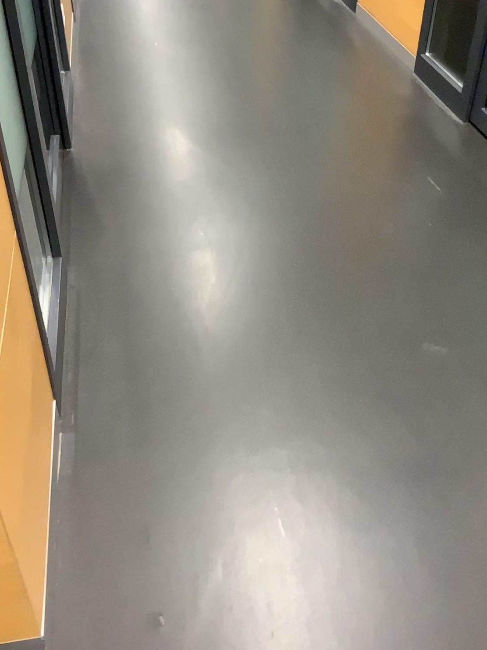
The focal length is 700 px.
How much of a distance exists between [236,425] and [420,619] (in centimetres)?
63

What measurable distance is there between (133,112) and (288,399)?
1929 mm

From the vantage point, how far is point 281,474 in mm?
1689

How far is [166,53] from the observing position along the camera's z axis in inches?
154

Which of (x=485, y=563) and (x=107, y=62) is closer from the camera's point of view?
(x=485, y=563)

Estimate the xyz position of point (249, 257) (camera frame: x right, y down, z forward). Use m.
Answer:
(0.02, -0.23, 2.37)

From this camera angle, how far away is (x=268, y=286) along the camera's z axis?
2246 millimetres

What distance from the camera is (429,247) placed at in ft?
7.94

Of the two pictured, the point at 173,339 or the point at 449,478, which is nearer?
the point at 449,478

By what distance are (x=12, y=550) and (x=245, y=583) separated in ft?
1.70

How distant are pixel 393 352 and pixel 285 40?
2748 mm

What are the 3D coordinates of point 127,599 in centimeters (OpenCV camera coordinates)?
(-23, 55, 145)

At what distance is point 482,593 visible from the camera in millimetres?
1460

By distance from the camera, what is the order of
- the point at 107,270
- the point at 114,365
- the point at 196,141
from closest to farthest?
the point at 114,365
the point at 107,270
the point at 196,141

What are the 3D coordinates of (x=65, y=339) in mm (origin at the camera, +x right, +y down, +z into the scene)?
(-522, 42, 2061)

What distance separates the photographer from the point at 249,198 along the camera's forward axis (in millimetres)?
2659

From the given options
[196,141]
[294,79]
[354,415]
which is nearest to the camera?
[354,415]

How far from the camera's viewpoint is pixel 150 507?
162cm

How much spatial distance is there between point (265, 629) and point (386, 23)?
11.8ft

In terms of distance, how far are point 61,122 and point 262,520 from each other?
7.37 ft

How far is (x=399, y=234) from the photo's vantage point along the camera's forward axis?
2.48 m

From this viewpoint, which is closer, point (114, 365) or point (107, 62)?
point (114, 365)

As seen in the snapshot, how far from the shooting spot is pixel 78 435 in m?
1.79
